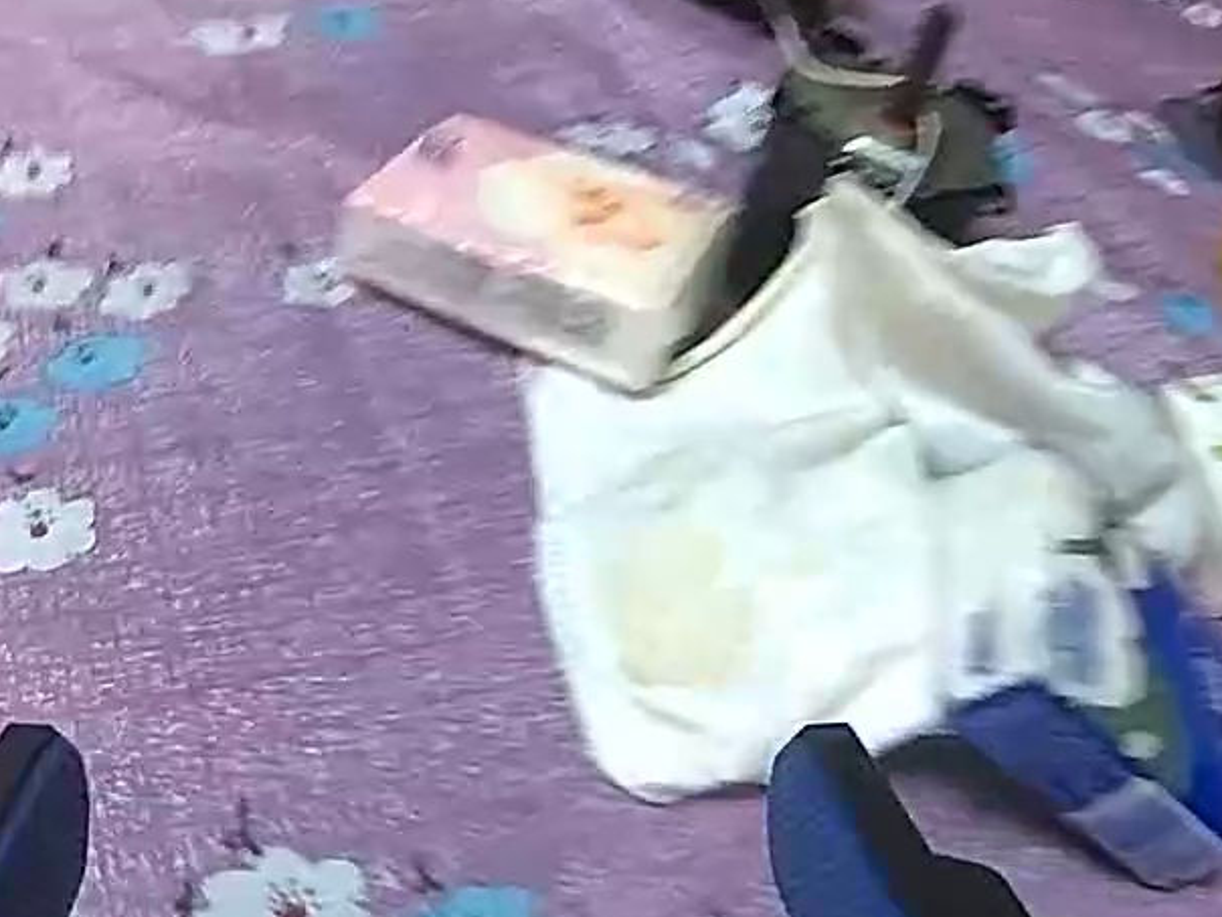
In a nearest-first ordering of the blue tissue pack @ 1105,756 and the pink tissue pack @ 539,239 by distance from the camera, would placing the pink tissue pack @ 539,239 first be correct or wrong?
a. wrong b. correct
a. wrong
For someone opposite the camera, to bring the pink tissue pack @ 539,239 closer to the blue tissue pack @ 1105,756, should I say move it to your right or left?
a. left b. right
a. left
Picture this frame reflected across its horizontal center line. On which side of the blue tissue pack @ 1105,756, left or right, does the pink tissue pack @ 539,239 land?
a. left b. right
a. left
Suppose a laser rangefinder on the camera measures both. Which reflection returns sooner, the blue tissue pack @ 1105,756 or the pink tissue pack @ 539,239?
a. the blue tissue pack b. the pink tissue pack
a. the blue tissue pack
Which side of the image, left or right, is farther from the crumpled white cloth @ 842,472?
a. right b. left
b. left
